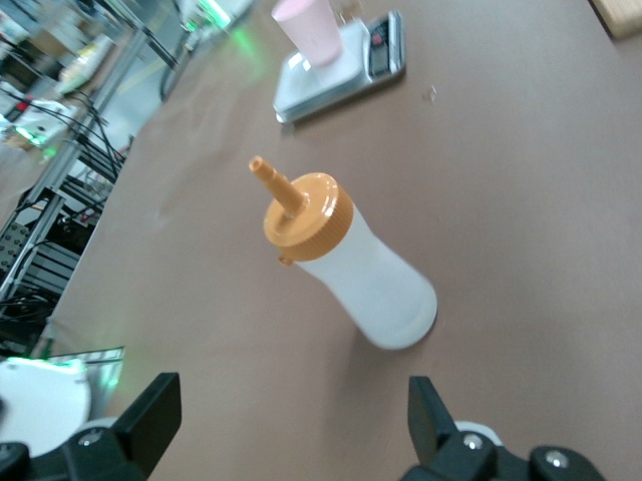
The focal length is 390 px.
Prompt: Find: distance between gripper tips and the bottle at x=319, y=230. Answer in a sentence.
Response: The bottle at x=319, y=230 lies roughly 80 millimeters from the fingertips.

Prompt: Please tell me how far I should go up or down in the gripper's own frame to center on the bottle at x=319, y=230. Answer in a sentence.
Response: In gripper coordinates, the vertical correction needed to align with the bottle at x=319, y=230 is 60 millimeters up.

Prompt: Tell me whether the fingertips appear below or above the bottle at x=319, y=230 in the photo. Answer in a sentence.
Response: The fingertips appear below the bottle at x=319, y=230 in the photo.

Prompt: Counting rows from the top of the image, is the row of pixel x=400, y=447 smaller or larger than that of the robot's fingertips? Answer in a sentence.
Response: The row number is larger for pixel x=400, y=447.

